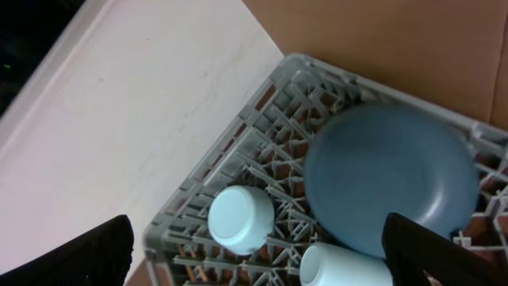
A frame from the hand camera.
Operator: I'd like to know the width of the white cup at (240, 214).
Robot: 4 in.
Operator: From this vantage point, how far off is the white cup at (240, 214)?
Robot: 16 in.
